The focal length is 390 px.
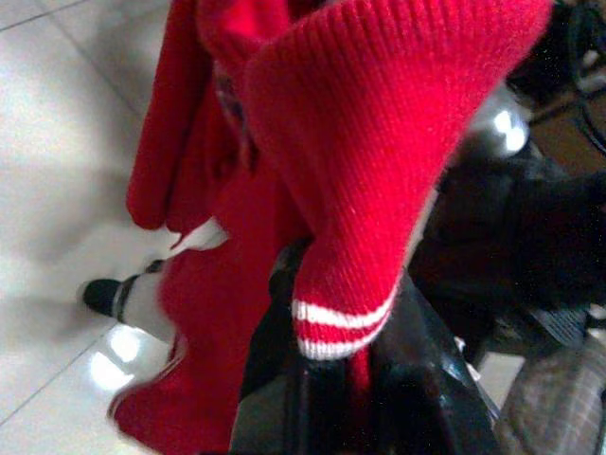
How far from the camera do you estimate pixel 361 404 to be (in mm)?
61

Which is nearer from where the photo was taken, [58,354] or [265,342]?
[265,342]

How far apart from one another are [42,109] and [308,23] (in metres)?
0.846

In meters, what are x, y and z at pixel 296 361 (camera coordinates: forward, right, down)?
(0.056, -0.002, 0.019)

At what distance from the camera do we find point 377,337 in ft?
0.199

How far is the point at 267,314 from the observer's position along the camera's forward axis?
2.60 inches

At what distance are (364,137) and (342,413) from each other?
42mm

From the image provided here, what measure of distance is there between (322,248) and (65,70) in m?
0.895

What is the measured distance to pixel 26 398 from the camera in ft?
2.028

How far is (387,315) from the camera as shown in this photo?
61mm

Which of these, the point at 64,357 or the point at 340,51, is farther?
the point at 64,357

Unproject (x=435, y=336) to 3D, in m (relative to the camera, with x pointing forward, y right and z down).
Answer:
(0.060, 0.020, 0.017)

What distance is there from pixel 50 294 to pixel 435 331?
0.763 m

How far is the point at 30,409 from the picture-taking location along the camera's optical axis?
61.9 cm

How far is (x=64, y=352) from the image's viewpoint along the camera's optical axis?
25.76 inches

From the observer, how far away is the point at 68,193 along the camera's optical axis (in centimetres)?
70.2

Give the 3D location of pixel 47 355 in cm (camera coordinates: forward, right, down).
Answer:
(64.0, -44.1, 21.5)

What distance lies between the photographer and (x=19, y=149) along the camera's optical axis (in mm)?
676

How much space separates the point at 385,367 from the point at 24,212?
790 mm

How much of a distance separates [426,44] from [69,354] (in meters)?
0.785

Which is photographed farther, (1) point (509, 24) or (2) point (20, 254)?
(2) point (20, 254)
